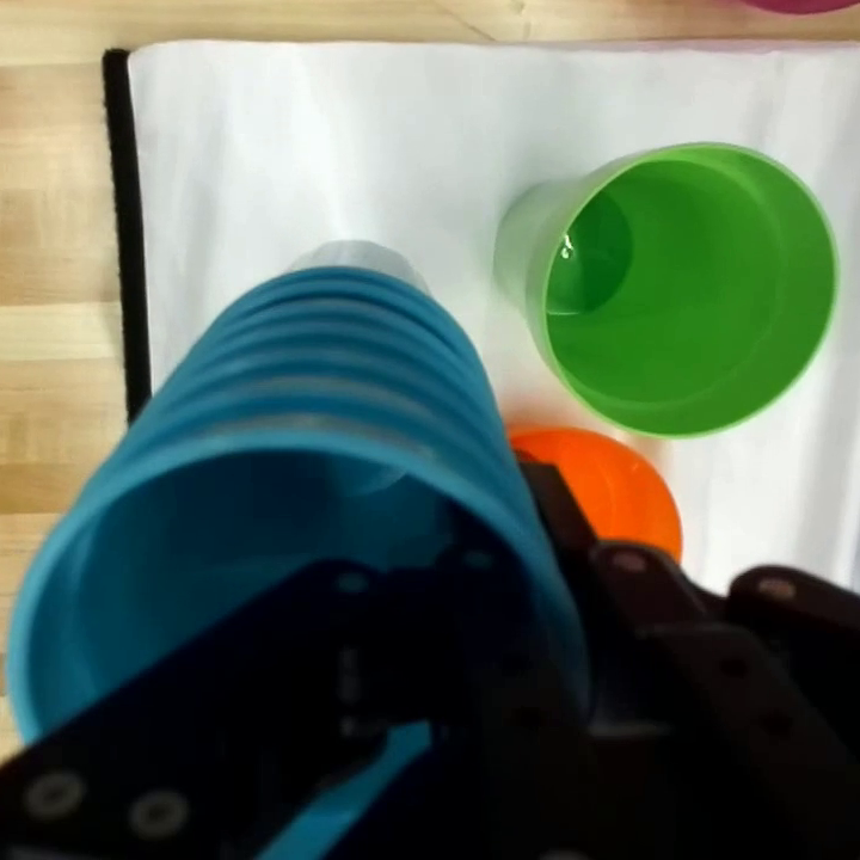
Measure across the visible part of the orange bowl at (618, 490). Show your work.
Physical size: about 8.6 cm
Edge pixels: (555, 427), (680, 558)
Size in pixels = sqrt((680 - 555)^2 + (558 - 427)^2) = 181 px
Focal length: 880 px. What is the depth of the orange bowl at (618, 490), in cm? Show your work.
Depth = focal length * physical size / size in pixels = 880 * 8.6 / 181 = 41.8 cm
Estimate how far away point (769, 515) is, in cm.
44.7
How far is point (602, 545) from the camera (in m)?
0.132
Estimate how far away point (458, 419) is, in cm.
13.9
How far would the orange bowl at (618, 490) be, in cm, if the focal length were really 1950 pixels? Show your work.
Depth = focal length * physical size / size in pixels = 1950 * 8.6 / 181 = 92.7 cm
